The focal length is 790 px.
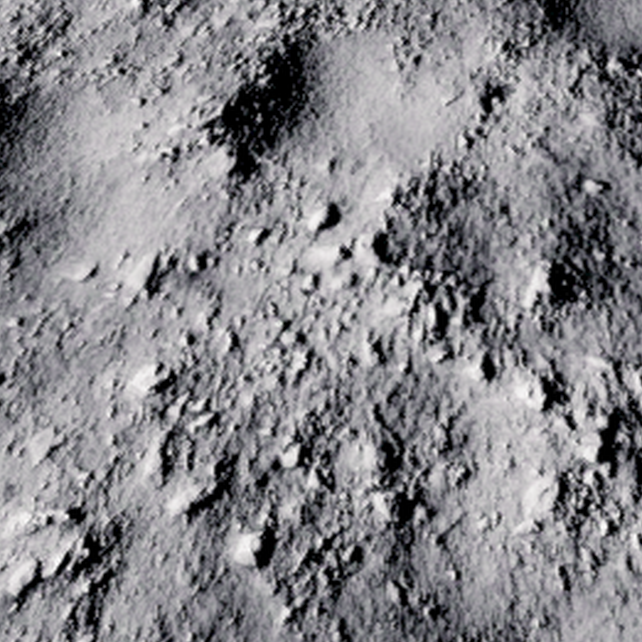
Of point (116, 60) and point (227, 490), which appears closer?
point (227, 490)

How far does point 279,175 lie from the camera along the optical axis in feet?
8.04

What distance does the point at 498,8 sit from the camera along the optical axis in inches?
107

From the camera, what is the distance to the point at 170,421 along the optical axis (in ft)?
6.65

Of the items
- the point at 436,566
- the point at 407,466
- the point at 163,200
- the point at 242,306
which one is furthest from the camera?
the point at 163,200

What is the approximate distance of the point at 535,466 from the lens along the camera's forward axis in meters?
1.75

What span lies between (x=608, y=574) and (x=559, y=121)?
4.40 feet

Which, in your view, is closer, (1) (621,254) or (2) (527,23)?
(1) (621,254)

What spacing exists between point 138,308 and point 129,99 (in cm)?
98

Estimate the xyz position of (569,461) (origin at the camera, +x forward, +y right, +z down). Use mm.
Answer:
(1732, 549, 298)

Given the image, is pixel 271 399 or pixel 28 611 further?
pixel 271 399

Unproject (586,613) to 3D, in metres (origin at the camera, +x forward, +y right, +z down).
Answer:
(1.56, 0.52, 0.55)

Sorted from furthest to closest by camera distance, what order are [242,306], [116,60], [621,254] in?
[116,60], [242,306], [621,254]

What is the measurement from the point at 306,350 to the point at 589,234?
815 mm

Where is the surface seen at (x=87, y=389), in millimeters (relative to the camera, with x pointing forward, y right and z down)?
(2133, -588, 160)

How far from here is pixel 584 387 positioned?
1817 mm

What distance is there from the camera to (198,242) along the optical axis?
236cm

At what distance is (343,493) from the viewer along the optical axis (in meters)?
1.82

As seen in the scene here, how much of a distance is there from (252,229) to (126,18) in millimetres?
1406

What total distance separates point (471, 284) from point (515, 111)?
0.69 meters

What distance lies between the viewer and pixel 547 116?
2.34 meters

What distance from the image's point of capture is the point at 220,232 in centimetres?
237

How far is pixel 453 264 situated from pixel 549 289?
27 cm
